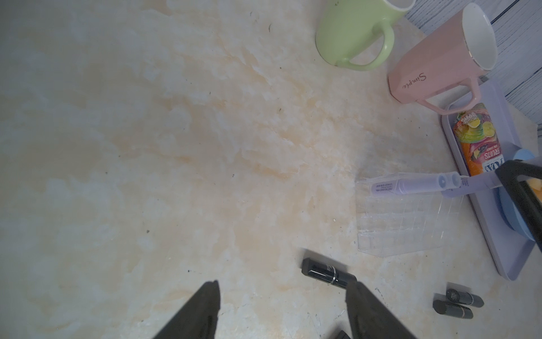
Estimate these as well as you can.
how far left right up down to get on the pink mug seen at (454, 55)
A rough figure will do. Tell me briefly. -> Roughly 22 centimetres to the right and 11 centimetres up.
After going 49 centimetres forward, am I still short of the pink mug seen at (454, 55)? -> nope
